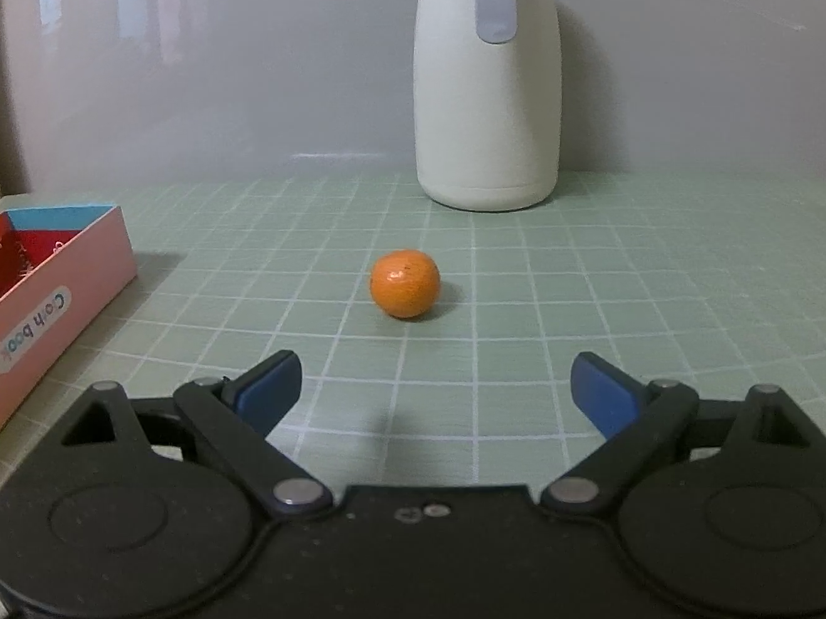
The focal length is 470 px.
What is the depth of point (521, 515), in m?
0.053
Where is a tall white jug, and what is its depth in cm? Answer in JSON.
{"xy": [487, 72], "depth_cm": 32.6}
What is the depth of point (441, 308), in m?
0.263
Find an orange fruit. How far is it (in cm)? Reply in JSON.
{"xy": [404, 283], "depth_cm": 23.9}
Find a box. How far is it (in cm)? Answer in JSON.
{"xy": [42, 310], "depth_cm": 19.8}
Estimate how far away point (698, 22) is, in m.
0.395
